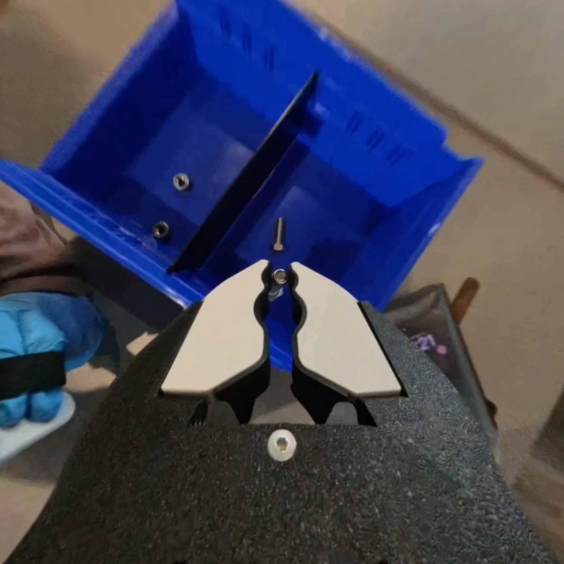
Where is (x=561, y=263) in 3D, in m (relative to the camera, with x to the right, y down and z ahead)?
(0.345, -0.023, 0.292)

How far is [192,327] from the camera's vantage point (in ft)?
0.269

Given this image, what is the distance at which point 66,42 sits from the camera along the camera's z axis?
25.0 centimetres

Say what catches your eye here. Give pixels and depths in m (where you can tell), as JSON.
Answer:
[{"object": "black divider", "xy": [253, 180]}, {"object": "blue bin", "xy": [427, 189], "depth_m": 0.217}]

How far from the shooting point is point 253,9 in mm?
180

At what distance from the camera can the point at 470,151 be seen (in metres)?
0.283

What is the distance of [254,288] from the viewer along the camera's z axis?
102 millimetres

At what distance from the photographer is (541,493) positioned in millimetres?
1113

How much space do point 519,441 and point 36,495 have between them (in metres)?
0.550

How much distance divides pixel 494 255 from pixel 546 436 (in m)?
1.423

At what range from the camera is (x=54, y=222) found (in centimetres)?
25.0

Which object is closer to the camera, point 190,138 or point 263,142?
point 263,142

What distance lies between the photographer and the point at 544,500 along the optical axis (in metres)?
1.114

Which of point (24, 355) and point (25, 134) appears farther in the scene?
point (25, 134)

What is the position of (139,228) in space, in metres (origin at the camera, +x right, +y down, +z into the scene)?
(-0.150, -0.056, 0.249)

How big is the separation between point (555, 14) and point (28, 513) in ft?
2.741

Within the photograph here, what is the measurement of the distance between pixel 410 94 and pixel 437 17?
0.326 feet

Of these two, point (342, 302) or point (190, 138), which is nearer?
point (342, 302)
